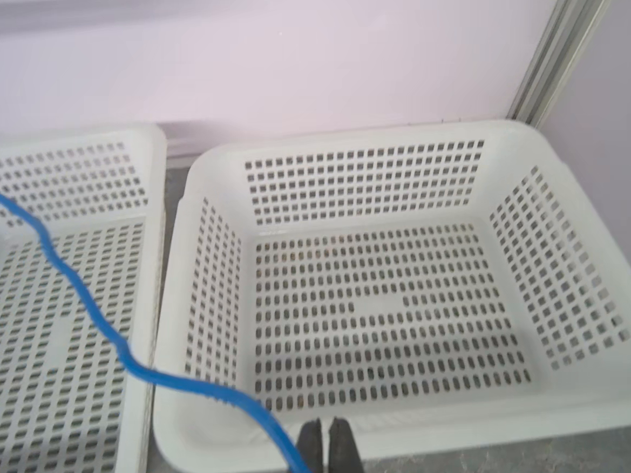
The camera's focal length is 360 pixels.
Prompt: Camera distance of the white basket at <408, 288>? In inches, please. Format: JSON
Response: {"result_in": 14.8}

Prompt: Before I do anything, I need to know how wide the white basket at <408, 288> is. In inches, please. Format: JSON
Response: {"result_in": 13.6}

